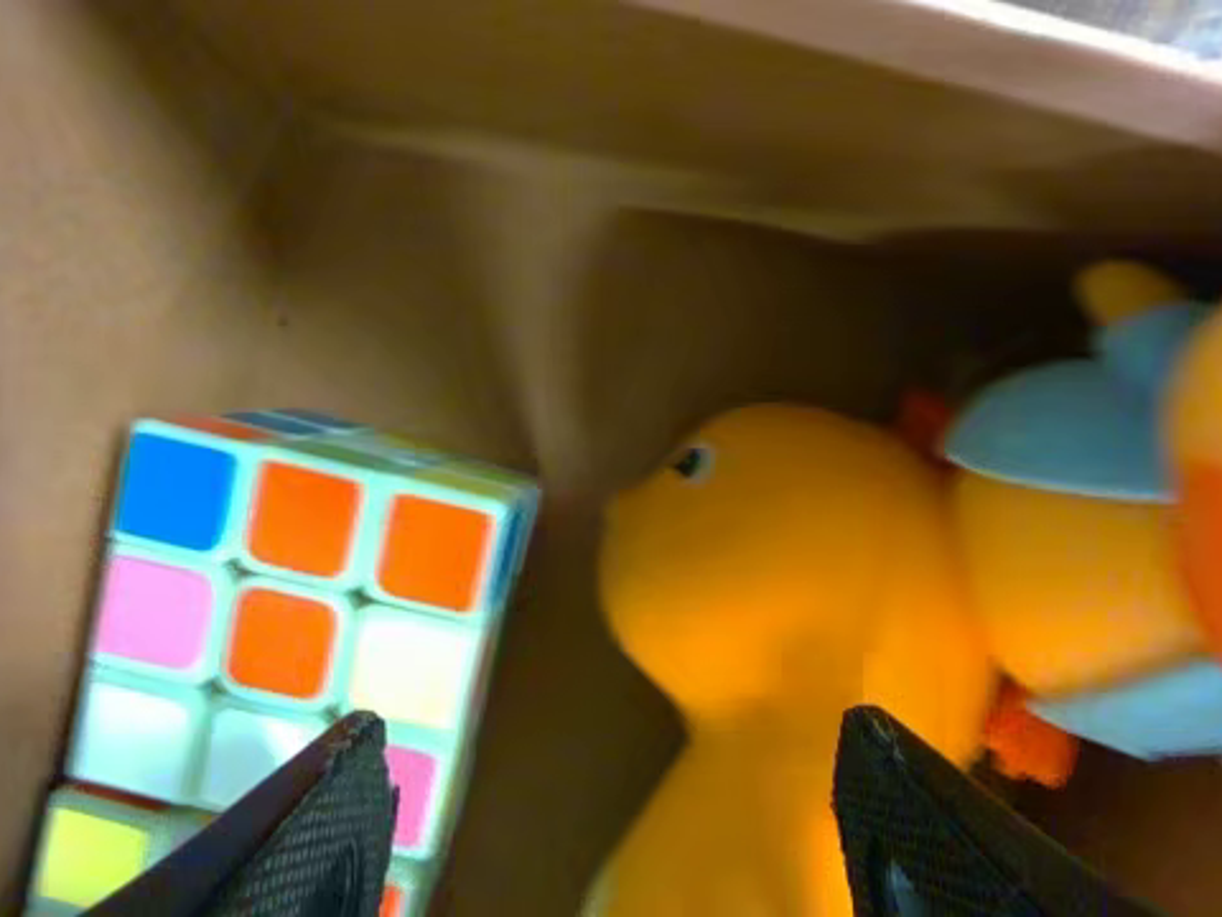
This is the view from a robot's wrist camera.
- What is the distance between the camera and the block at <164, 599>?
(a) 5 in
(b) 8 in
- a
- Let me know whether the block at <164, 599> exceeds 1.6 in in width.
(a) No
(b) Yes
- a
